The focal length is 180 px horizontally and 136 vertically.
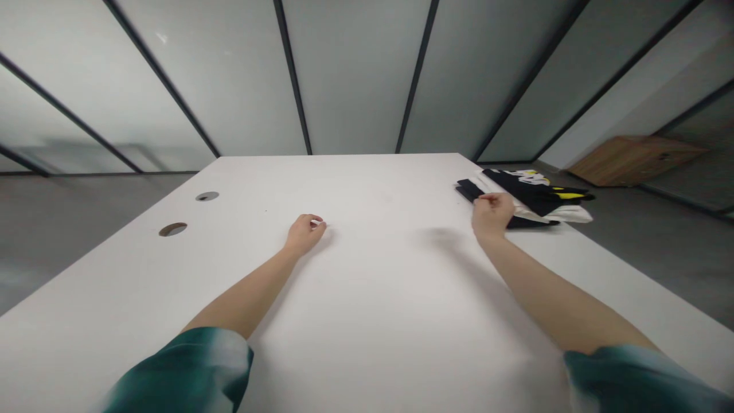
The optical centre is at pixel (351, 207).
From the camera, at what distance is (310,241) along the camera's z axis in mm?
388

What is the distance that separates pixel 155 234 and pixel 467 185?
3.148ft

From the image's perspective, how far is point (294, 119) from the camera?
1.74 meters

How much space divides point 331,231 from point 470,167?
744mm

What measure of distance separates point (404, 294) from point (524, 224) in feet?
1.40

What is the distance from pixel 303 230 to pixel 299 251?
2.22 inches

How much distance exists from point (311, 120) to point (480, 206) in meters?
1.91

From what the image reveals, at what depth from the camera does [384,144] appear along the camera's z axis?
197.2 centimetres

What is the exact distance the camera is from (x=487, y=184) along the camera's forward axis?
547 millimetres

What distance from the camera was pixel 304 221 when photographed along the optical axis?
417mm

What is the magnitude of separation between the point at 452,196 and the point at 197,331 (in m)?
0.70

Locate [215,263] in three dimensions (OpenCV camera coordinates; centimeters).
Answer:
(-32.0, 17.6, 42.0)

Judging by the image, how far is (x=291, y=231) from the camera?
40.1 centimetres

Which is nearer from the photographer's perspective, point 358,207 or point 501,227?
point 501,227

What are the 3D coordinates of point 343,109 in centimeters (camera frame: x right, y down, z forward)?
(-7.7, -121.0, 165.5)

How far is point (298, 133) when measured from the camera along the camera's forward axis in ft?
6.02

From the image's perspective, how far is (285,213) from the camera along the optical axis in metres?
0.54

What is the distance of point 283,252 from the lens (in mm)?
352

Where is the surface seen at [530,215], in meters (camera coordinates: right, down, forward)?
(0.432, 0.024, 0.430)
